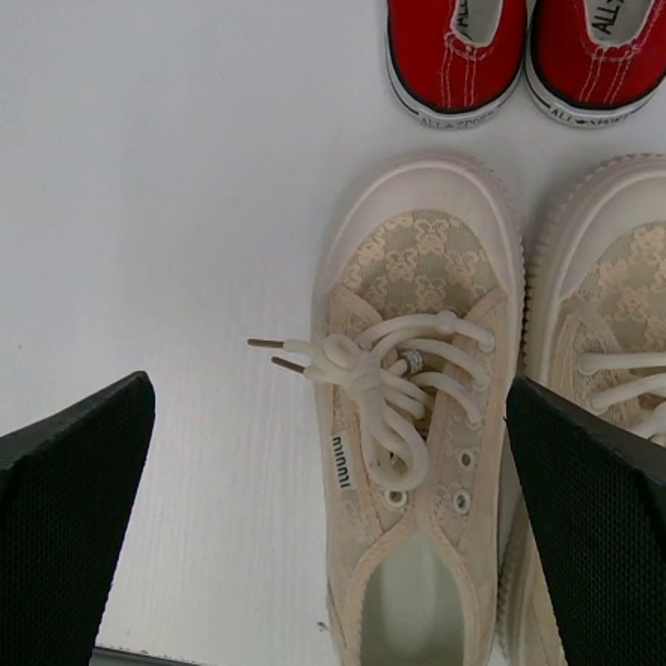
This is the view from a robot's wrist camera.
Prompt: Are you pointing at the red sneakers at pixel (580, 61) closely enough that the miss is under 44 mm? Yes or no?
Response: No

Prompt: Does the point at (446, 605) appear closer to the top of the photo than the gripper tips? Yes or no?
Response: No.

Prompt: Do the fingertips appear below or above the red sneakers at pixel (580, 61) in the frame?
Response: In the frame, the fingertips are below the red sneakers at pixel (580, 61).

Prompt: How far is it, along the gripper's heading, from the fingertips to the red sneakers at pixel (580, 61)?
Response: Roughly 13.7 cm ahead of the tips.

